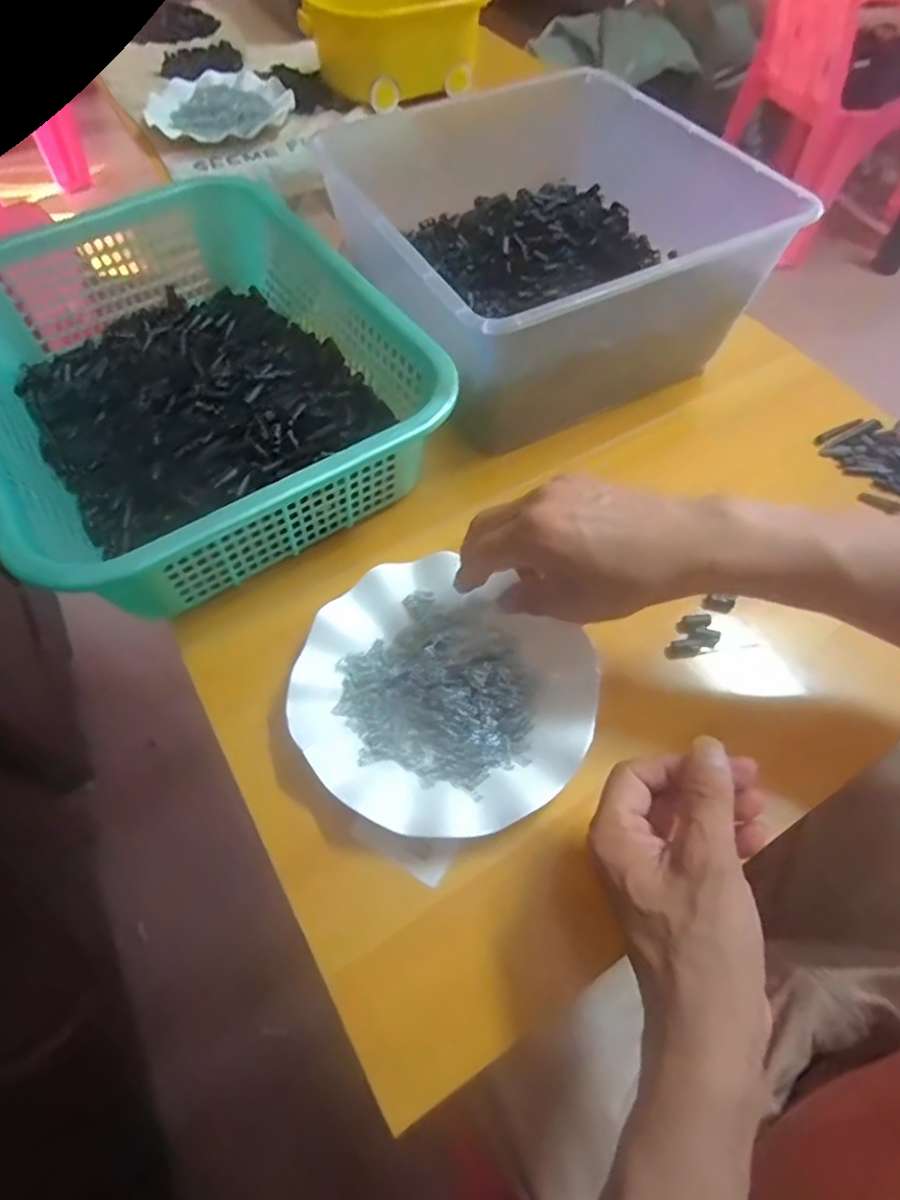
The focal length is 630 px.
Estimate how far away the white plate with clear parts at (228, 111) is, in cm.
82.2
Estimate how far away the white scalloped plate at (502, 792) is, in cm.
40.1
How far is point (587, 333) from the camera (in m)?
0.48
